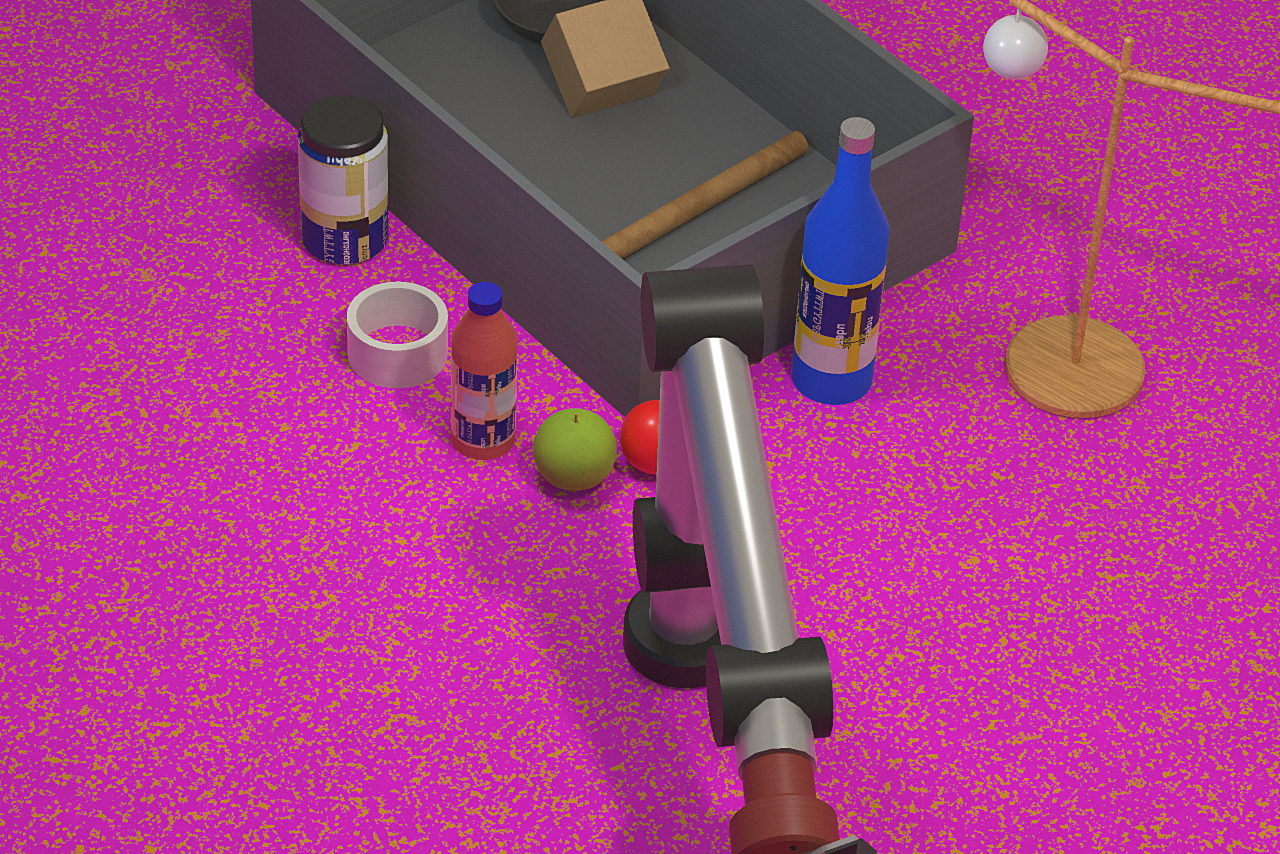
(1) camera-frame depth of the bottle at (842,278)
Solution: 3.34 meters
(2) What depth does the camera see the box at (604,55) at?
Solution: 3.68 meters
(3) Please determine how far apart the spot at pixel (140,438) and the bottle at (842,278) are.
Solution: 0.65 meters
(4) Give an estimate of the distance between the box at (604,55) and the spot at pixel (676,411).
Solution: 0.75 meters
